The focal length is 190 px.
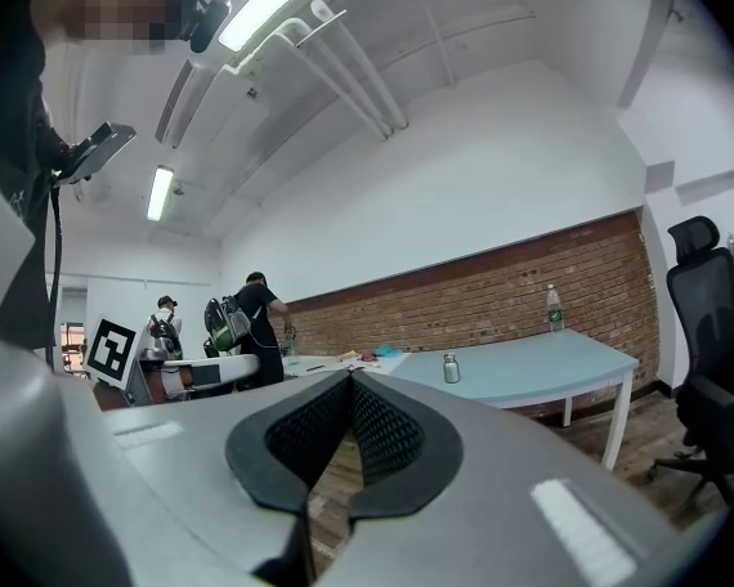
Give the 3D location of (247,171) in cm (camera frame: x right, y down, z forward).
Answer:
(-153.6, -158.8, 200.4)

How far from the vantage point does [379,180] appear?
1.57 metres

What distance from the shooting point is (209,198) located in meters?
2.24

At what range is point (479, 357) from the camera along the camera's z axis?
1081 mm

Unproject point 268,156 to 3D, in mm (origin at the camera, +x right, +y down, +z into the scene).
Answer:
(-1116, -1582, 1781)

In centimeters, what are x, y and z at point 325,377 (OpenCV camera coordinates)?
(-2.2, 4.5, 9.8)

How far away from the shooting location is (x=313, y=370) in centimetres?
142.7

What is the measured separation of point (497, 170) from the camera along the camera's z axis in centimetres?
110.2

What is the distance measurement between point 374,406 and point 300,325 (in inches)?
90.91

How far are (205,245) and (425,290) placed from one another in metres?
4.16

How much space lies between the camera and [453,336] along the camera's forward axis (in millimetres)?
1400

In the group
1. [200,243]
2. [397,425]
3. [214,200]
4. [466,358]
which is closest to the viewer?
[397,425]

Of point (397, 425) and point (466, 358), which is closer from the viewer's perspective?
point (397, 425)

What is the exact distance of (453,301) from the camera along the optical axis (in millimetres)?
1406

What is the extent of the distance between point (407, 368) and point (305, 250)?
1.56 meters

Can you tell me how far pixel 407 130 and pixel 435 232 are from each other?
3.369 feet

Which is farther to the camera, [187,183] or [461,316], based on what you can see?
[187,183]

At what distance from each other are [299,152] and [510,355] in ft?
8.78

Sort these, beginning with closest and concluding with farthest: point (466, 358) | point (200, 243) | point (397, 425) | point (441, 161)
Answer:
point (397, 425), point (466, 358), point (441, 161), point (200, 243)

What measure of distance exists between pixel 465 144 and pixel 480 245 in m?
0.82

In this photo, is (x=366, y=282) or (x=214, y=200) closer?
(x=366, y=282)

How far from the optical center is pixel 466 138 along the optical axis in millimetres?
1188

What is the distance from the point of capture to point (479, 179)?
1171 mm
